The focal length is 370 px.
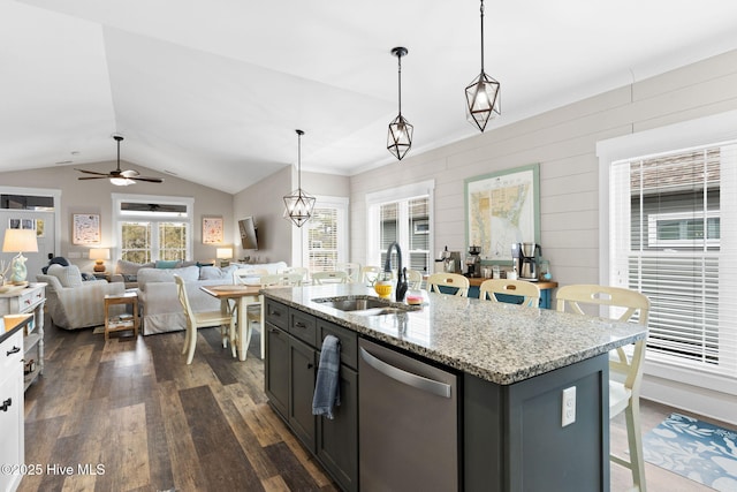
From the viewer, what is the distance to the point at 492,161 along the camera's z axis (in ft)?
14.3

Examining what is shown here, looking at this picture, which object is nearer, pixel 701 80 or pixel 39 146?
pixel 701 80

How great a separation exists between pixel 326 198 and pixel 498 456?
247 inches

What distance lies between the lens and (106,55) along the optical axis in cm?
404

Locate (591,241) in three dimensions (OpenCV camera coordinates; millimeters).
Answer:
(2037, -42, 3418)

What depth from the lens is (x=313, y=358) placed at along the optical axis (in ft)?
6.84

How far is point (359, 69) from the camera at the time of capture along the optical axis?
10.8 ft

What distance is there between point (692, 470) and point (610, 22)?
2810 millimetres

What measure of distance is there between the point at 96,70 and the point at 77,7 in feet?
6.80

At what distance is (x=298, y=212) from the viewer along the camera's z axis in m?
5.58

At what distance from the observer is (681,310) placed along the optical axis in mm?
2979

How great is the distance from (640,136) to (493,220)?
1583mm

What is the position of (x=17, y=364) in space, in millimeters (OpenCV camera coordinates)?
(-1807, 611, 1927)

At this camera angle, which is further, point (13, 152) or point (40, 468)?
point (13, 152)

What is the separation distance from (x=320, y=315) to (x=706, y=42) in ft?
10.9

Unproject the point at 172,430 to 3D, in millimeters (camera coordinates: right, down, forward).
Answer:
(-1358, 1275, 2586)

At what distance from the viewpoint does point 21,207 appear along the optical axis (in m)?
8.44

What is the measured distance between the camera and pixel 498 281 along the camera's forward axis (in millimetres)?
2580

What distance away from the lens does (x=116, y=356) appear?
4.23 metres

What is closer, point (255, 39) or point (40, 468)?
point (40, 468)

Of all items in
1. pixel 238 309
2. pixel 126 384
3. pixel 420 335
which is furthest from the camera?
pixel 238 309

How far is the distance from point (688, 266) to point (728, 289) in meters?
0.29

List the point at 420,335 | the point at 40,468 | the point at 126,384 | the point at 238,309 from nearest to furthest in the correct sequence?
the point at 420,335
the point at 40,468
the point at 126,384
the point at 238,309
